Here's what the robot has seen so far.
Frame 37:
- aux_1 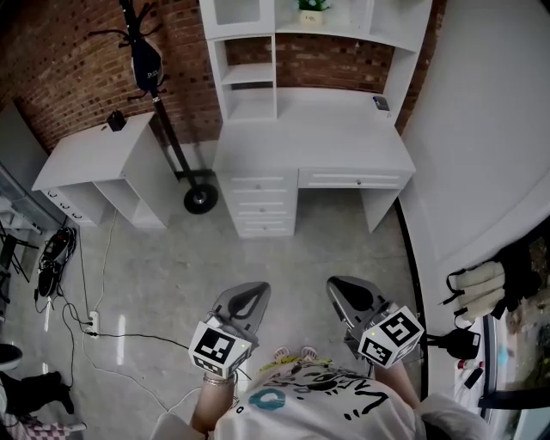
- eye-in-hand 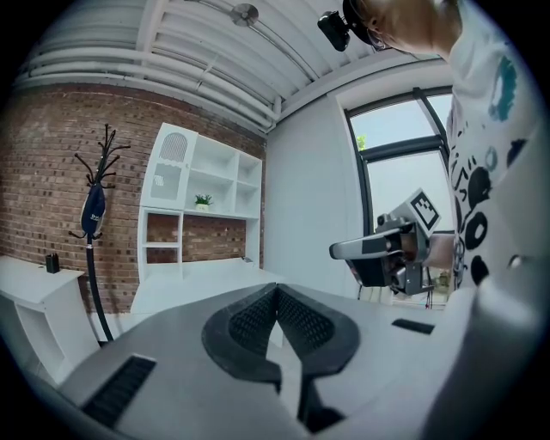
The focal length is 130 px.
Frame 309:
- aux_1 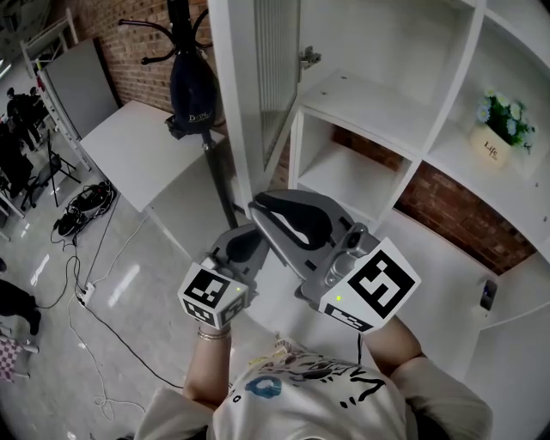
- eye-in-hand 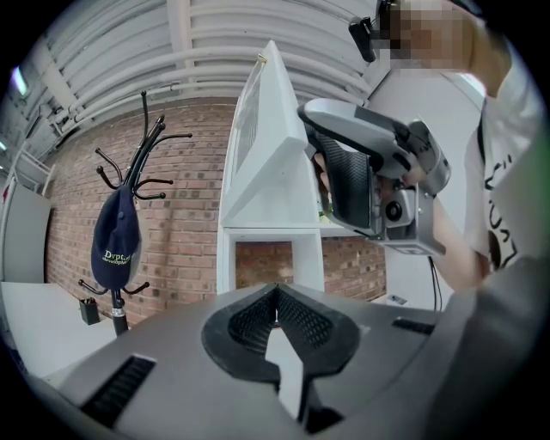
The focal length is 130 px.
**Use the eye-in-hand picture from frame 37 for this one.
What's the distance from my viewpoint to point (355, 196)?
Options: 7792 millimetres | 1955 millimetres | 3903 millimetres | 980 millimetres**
980 millimetres

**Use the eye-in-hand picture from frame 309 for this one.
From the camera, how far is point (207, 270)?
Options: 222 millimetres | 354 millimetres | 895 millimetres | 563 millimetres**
563 millimetres

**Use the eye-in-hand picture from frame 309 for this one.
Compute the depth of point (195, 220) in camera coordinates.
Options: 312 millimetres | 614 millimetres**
614 millimetres

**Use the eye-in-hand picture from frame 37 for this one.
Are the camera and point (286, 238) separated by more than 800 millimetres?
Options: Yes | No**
Yes

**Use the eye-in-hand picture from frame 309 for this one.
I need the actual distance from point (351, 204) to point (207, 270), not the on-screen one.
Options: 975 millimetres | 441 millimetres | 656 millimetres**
656 millimetres

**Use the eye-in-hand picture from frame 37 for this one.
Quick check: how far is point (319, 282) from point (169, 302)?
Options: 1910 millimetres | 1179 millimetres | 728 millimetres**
1179 millimetres

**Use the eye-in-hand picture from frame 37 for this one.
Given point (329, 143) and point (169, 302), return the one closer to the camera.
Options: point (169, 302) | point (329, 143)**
point (169, 302)

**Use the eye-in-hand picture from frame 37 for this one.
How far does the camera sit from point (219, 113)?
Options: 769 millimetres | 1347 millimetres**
1347 millimetres

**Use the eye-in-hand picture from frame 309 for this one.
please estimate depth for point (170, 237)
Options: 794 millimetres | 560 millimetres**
560 millimetres

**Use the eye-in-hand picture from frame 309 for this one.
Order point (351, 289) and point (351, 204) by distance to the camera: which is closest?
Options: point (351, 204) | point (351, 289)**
point (351, 204)

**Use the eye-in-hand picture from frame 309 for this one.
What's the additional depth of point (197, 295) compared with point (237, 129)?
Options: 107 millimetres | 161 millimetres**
107 millimetres

